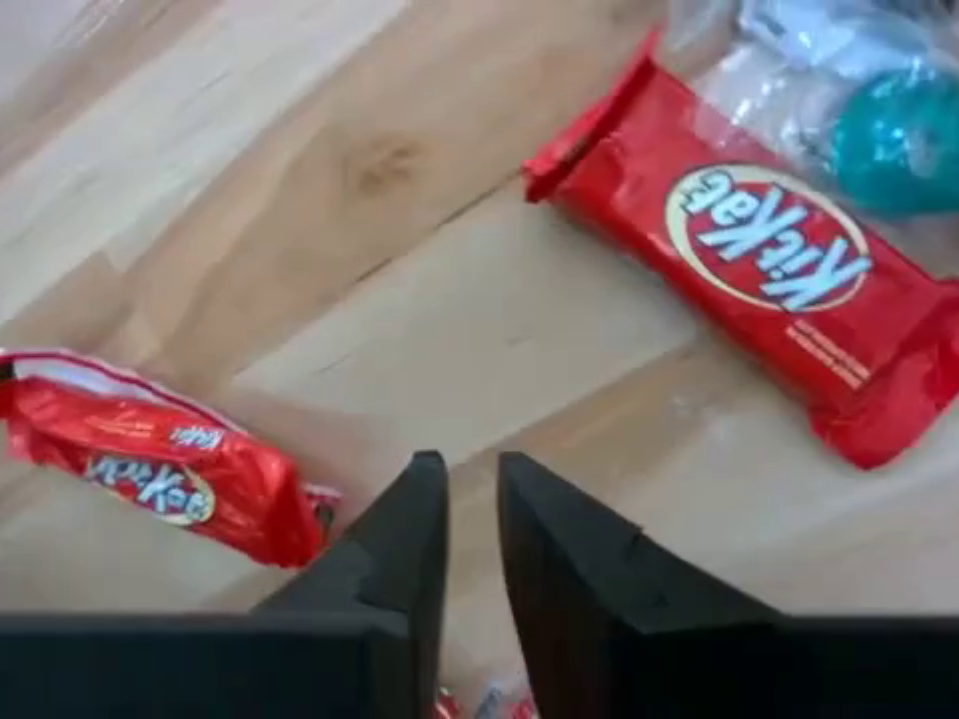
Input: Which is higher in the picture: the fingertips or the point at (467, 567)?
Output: the fingertips
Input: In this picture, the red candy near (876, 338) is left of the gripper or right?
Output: right
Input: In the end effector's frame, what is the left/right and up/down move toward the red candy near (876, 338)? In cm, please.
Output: 6.7 cm right / 2.3 cm up
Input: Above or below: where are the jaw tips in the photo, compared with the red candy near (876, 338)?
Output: below
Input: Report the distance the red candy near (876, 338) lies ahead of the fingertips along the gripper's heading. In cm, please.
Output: 0.6 cm
